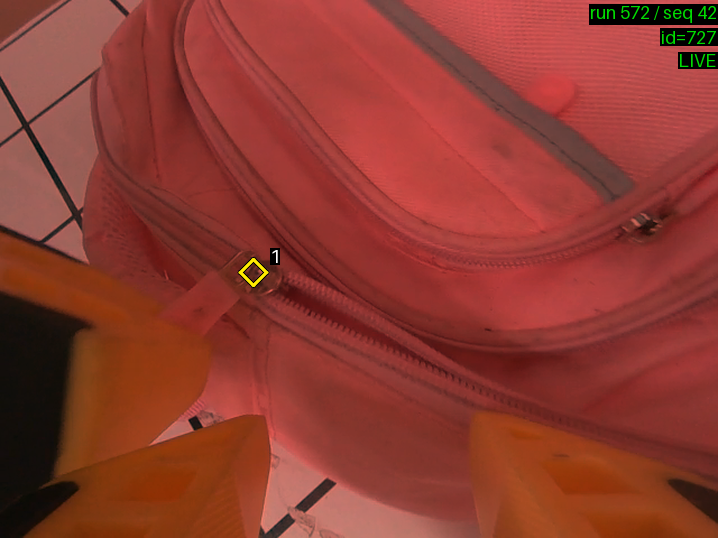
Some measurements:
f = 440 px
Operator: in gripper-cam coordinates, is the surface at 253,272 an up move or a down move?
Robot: up
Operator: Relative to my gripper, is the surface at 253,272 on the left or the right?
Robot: left
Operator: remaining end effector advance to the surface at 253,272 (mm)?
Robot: 35
